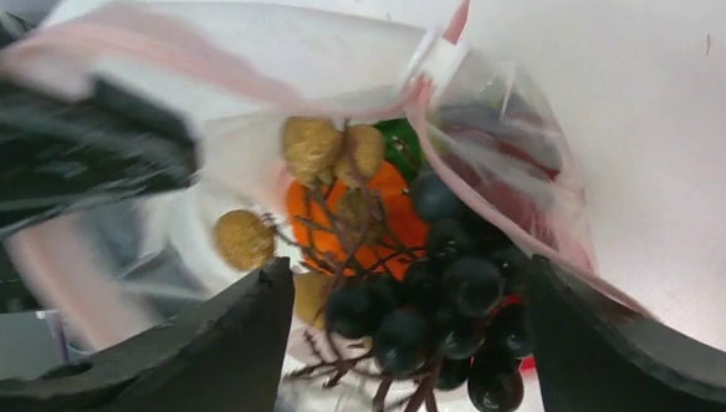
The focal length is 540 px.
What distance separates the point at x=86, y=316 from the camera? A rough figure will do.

15 cm

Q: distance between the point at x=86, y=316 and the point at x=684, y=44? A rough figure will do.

38 cm

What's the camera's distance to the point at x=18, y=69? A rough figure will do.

10 cm

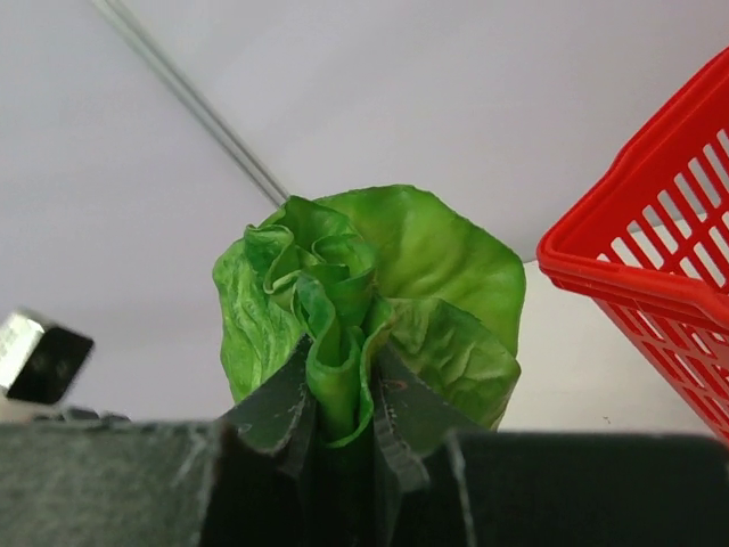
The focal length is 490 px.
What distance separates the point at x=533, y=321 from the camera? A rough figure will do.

66 cm

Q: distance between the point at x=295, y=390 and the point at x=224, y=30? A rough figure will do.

80 cm

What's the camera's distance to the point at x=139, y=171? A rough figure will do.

79 cm

